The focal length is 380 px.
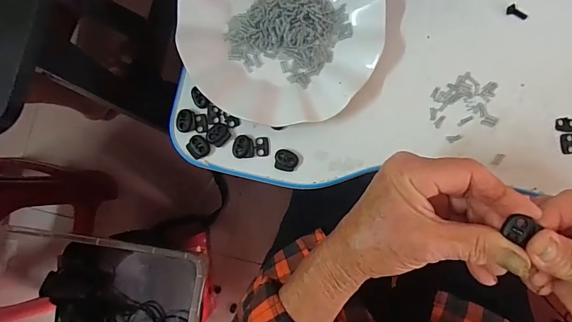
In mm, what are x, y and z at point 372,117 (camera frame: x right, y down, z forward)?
(78, -40, 348)

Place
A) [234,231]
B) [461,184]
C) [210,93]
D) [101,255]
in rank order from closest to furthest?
[461,184], [210,93], [101,255], [234,231]

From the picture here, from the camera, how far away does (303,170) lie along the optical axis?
1.157ft

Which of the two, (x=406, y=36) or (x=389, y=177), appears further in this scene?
(x=406, y=36)

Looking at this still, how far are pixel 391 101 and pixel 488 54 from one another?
10.0 centimetres

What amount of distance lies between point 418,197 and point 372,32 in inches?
6.80

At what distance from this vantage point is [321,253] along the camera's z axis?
275 millimetres

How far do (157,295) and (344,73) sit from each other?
1.709 ft

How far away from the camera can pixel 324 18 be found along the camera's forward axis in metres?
0.35

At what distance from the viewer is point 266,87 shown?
1.159ft

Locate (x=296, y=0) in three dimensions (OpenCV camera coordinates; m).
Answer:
(0.010, -0.146, 0.350)

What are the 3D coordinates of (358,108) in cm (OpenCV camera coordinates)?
(6.6, -4.8, 34.9)

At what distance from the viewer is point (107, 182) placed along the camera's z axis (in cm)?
100.3

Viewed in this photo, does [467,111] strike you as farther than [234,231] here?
No

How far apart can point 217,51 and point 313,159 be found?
135 mm

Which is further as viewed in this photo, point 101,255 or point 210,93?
point 101,255

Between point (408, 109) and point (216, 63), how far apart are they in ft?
0.60

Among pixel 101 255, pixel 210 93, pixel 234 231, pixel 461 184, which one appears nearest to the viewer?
pixel 461 184

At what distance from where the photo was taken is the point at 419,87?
35.3cm

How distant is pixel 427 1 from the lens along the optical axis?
1.183 ft

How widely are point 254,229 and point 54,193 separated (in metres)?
0.48

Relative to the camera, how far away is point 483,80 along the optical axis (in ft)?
1.15

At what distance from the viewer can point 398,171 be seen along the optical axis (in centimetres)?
24.1
